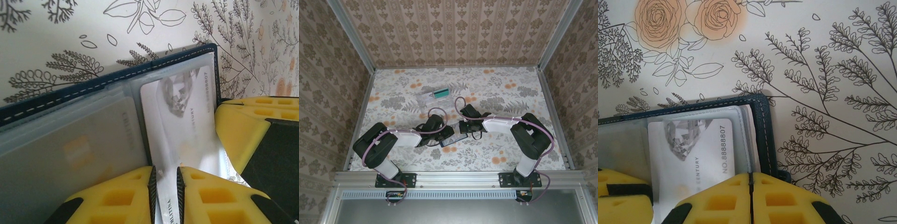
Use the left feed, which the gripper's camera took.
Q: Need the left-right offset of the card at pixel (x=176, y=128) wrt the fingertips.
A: 0.005 metres to the right.
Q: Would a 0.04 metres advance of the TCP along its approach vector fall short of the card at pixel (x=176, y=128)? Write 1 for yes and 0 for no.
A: 0
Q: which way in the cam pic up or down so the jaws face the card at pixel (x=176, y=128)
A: Up.
